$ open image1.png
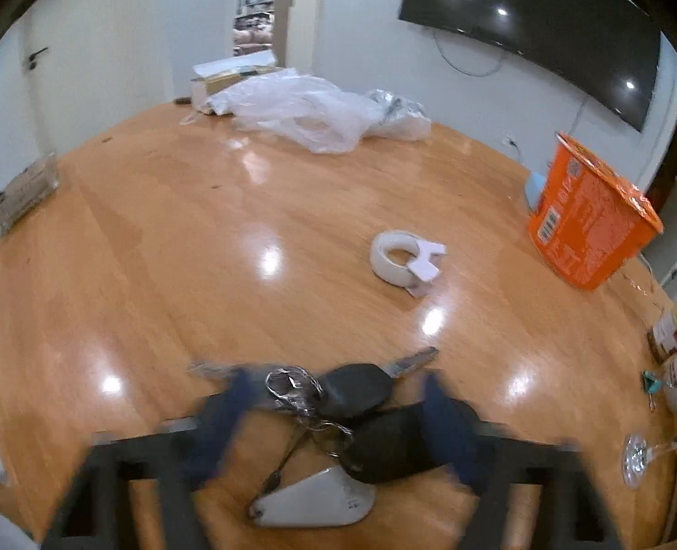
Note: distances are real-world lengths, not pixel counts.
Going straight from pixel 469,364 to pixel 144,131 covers 53.8 cm.
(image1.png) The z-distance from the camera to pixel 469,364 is 13.9 cm.
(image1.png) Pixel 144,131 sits 34.7 cm from the camera.
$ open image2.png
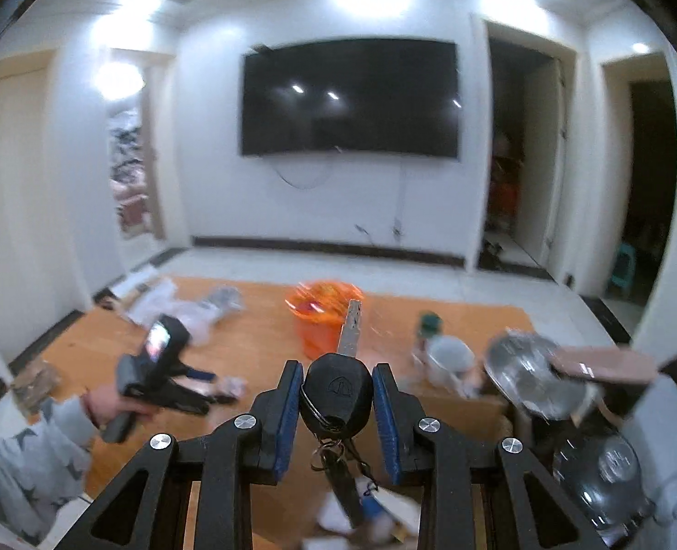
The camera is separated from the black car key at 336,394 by 10.8 cm.
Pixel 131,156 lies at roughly 367.4 cm from the camera.
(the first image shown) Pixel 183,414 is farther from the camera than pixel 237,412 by 2.3 cm.
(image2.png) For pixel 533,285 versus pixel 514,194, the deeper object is pixel 514,194.
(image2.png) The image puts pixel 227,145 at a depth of 202.9 cm.
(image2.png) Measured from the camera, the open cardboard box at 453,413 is 21.4 cm away.
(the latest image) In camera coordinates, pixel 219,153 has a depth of 207.7 cm.
